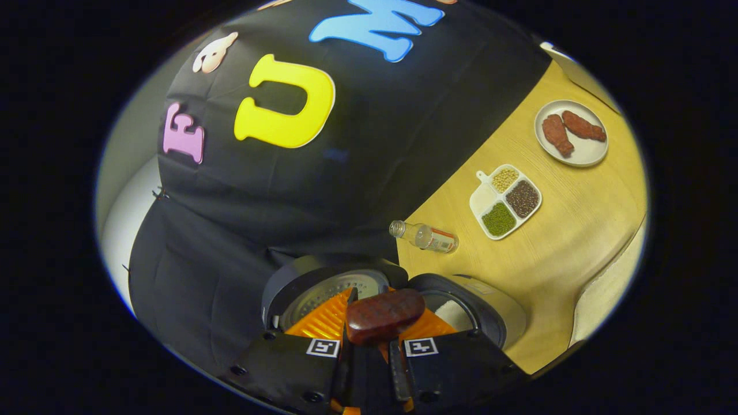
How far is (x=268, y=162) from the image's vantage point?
0.540 metres

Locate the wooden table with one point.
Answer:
(553, 242)

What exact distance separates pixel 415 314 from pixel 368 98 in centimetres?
53.0

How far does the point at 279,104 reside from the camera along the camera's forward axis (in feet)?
1.323

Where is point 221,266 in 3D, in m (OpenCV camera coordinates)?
(-0.744, 0.315, 0.661)

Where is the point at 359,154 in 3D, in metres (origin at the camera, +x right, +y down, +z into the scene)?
(-0.035, -0.193, 0.537)

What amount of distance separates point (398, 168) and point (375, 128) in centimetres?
16.0

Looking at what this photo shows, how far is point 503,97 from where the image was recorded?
14.19 inches

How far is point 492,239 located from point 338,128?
1.694 ft

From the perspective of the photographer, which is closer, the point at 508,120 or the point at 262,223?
the point at 508,120

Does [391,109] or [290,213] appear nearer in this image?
[391,109]

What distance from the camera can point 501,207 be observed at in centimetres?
34.6

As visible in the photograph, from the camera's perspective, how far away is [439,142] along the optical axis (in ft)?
1.660

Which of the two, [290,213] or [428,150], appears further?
[290,213]

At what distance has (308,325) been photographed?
8.0 centimetres

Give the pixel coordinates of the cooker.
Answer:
[490, 312]

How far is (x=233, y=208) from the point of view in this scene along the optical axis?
659mm

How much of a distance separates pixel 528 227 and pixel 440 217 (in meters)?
0.300

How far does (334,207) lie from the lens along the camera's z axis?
67.2 centimetres
